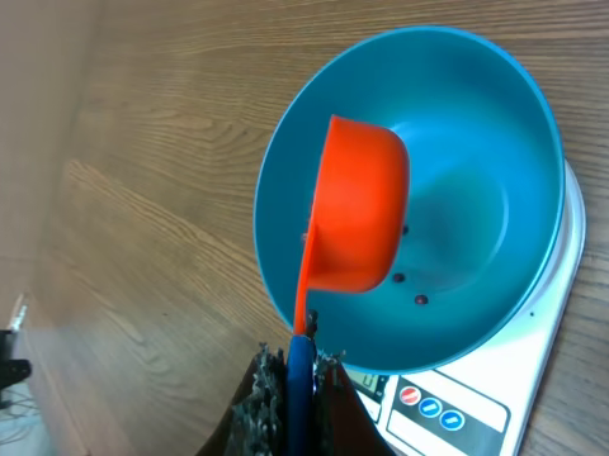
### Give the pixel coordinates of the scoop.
x=354, y=217

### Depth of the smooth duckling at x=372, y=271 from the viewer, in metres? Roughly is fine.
no smooth duckling in view

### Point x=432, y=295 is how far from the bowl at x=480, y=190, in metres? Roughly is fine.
around 0.07 m

